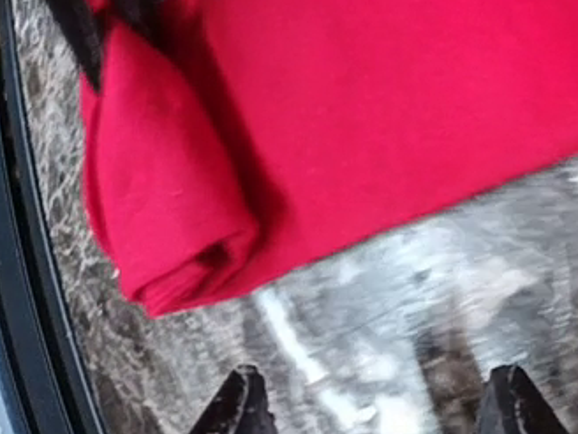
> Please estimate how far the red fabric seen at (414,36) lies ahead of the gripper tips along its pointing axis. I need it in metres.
0.060
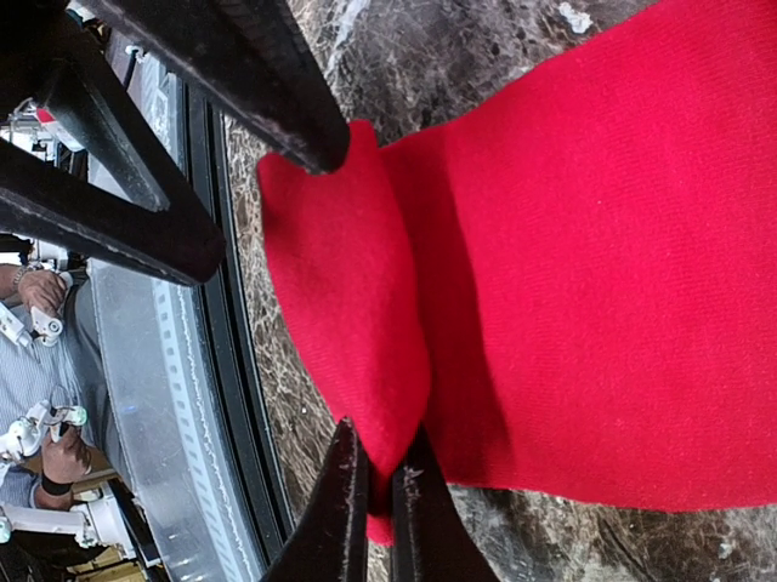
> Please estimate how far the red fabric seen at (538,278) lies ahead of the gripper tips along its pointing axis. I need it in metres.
0.009
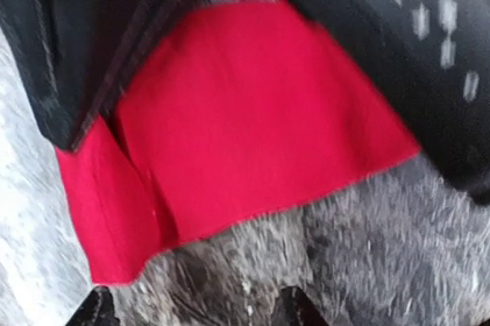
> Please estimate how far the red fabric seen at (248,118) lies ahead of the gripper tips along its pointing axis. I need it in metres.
0.074
